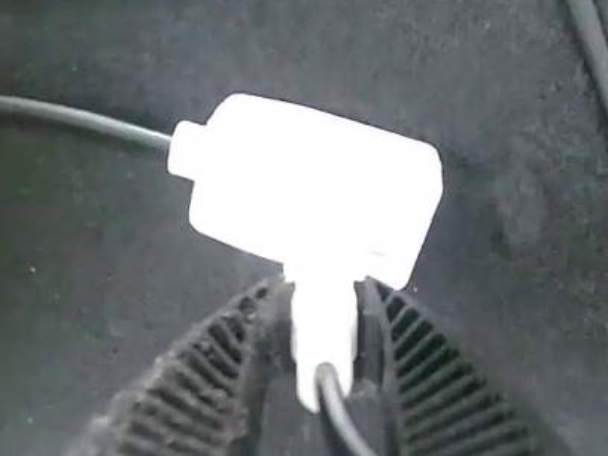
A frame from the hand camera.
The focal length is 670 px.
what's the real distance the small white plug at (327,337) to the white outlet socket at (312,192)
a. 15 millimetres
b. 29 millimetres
b.
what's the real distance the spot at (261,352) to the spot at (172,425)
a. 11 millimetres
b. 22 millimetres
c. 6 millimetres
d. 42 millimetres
b.
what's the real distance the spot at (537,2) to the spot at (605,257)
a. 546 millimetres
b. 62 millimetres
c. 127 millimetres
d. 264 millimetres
b.
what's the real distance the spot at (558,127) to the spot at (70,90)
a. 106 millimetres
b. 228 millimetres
a.
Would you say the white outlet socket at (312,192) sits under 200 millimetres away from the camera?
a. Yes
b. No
a.
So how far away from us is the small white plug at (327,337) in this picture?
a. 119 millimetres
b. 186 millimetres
a.
